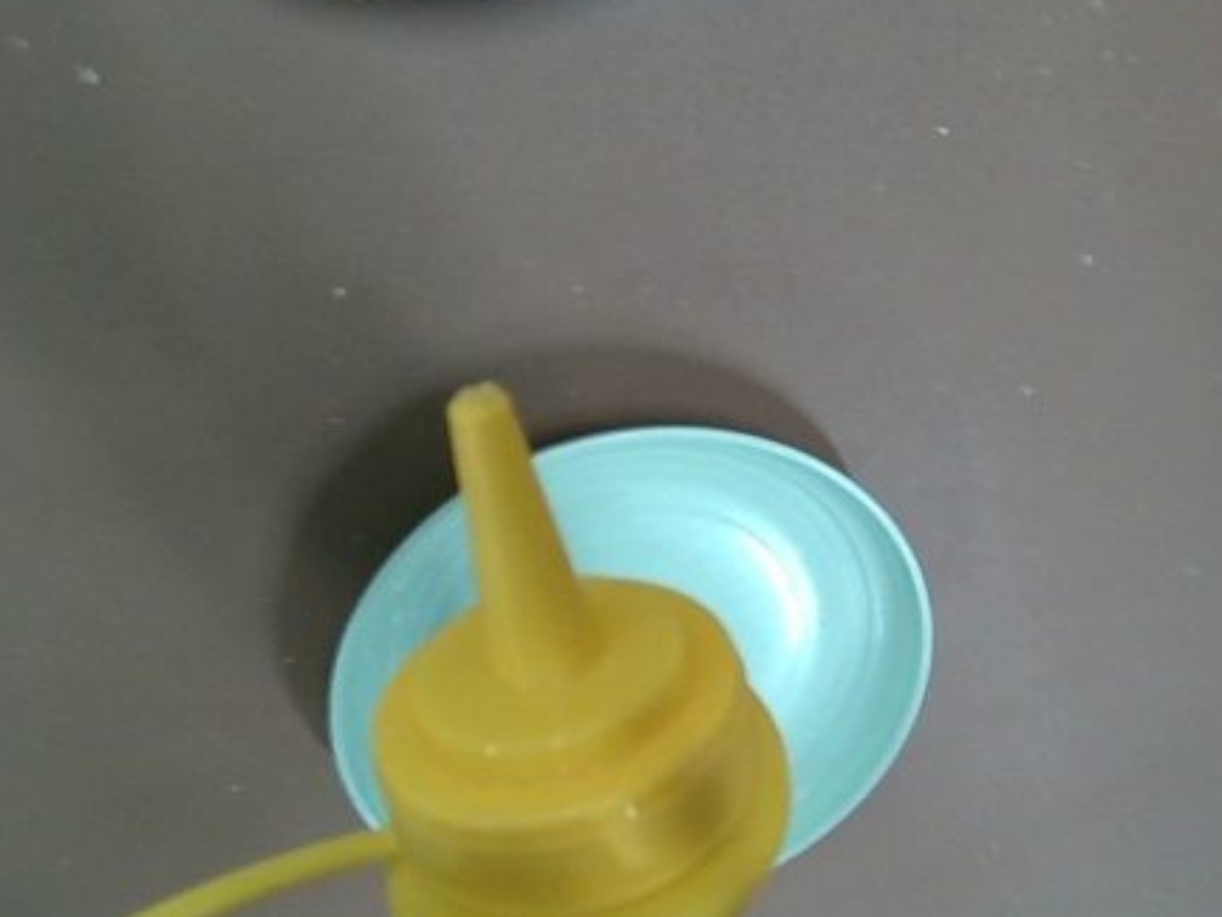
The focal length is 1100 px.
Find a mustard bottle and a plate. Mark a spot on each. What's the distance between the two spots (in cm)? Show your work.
Mustard bottle: at (578, 745), depth ≈ 10.1 cm
Plate: at (736, 519), depth ≈ 35.7 cm
Gap in the image plane ≈ 2.7 cm
Depth gap = 35.7 - 10.1 = 25.6 cm
Distance = sqrt(gap in the image plane^2 + depth gap^2) = sqrt(2.7^2 + 25.6^2) = 25.7 cm
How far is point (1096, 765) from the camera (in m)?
0.47
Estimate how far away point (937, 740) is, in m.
0.44
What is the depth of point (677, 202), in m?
0.31
